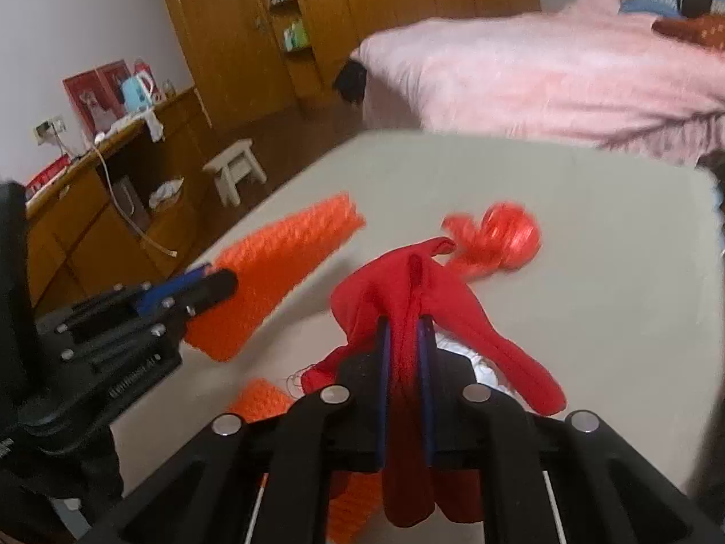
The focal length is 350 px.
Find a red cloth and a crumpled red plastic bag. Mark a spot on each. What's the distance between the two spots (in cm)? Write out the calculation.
Red cloth: at (419, 286), depth ≈ 12.3 cm
Crumpled red plastic bag: at (494, 235), depth ≈ 27.3 cm
Difference in the image plane ≈ 6.9 cm
Depth difference = 27.3 - 12.3 = 15.0 cm
Total distance = sqrt(difference in the image plane^2 + depth difference^2) = sqrt(6.9^2 + 15.0^2) = 16.5 cm
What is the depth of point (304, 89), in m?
3.095
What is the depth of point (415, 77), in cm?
78.4
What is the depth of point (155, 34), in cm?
230.2
